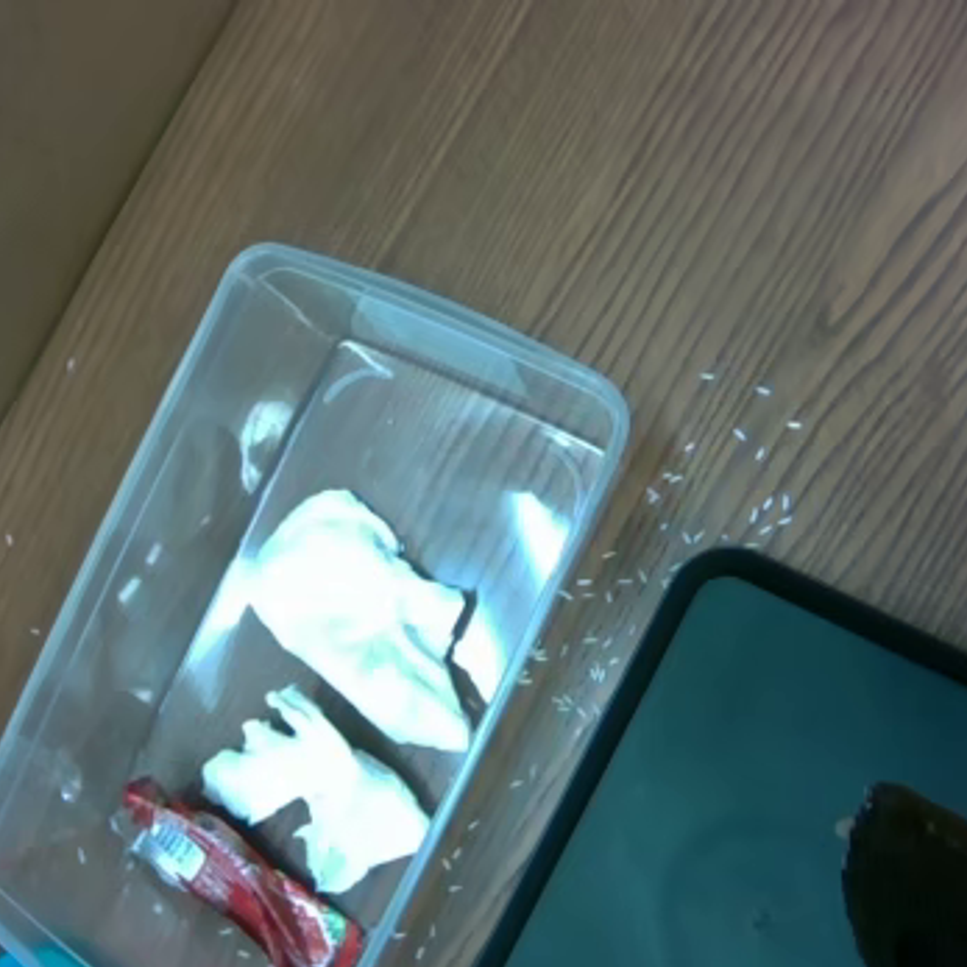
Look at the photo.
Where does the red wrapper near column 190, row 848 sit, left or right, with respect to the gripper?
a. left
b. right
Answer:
a
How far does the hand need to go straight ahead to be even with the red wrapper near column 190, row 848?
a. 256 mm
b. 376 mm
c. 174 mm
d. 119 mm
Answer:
a
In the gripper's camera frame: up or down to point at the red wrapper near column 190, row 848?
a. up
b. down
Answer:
b
